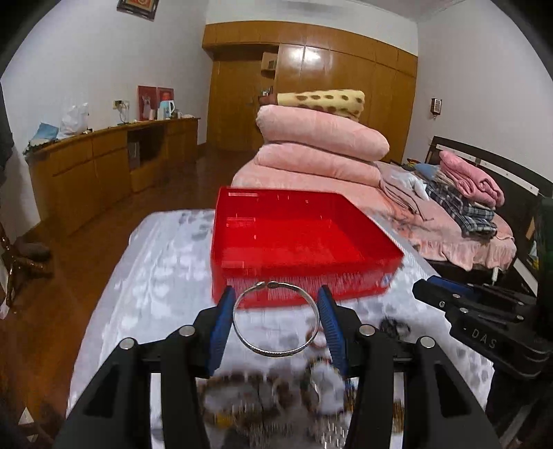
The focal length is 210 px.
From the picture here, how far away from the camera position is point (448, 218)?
839 millimetres

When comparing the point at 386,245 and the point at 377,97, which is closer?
the point at 386,245

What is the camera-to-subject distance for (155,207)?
56.32 inches

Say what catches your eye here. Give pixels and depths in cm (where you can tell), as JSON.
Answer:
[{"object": "wooden sideboard", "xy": [103, 165], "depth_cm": 109.3}, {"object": "silver bangle", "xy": [241, 331]}, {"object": "red plastic tray", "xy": [221, 241]}, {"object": "grey-patterned white cloth", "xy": [155, 262], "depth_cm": 27.5}]

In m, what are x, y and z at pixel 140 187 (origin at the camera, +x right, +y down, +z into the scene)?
(-1.214, -0.429, 1.578)

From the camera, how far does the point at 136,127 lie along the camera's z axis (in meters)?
1.314

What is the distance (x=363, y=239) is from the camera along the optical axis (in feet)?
1.158

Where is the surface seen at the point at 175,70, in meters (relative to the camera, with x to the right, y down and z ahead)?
(-1.403, -2.286, 2.031)

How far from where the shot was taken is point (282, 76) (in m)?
2.567

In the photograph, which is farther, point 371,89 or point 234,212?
point 371,89

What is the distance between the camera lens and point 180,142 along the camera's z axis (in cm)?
210.3

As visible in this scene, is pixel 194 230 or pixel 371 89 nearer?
pixel 194 230

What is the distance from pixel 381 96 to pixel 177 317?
12.154ft

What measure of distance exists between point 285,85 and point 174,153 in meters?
1.969

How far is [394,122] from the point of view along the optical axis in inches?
106.13

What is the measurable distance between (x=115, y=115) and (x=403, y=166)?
320.0 cm

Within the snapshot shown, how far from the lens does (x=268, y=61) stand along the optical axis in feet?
8.496

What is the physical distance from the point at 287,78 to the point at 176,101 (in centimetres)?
167.1
